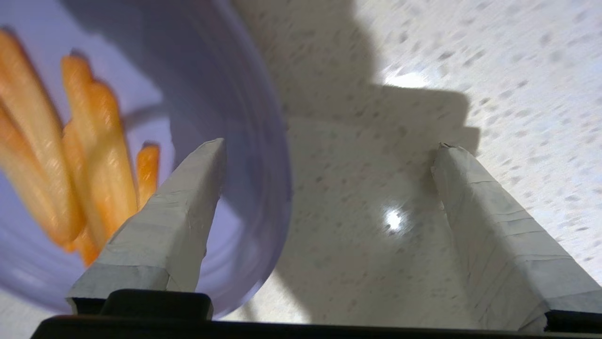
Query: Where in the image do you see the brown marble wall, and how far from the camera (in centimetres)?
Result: can't see any brown marble wall
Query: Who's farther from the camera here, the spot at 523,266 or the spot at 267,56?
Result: the spot at 267,56
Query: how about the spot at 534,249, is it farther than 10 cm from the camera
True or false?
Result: false
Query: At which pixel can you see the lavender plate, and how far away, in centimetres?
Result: 226,94, 12.6 cm
